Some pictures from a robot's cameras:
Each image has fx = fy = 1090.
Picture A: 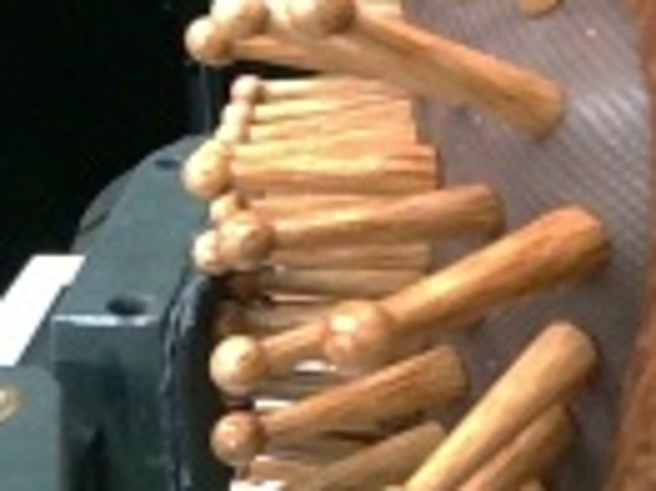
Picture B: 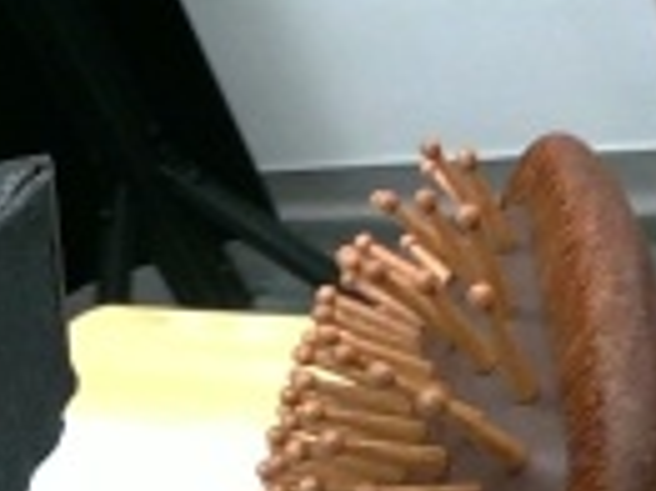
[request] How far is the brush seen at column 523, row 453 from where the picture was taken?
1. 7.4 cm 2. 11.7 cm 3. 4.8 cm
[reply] 2
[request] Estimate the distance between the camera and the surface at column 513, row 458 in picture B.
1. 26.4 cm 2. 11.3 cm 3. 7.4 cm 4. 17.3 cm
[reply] 2
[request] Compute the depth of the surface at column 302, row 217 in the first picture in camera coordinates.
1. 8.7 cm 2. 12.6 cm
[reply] 1
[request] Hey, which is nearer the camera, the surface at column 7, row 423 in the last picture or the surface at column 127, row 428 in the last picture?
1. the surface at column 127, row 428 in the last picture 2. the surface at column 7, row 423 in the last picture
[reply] 2
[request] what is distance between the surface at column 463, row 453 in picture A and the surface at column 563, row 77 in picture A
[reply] 2.7 cm
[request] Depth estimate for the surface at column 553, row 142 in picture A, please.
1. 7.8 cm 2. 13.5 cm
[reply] 1
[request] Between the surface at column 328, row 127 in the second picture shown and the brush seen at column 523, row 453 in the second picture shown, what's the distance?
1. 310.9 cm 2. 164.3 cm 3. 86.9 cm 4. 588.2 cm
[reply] 2
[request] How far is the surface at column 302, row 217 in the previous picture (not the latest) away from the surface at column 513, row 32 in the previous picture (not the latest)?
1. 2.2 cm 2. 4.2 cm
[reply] 1
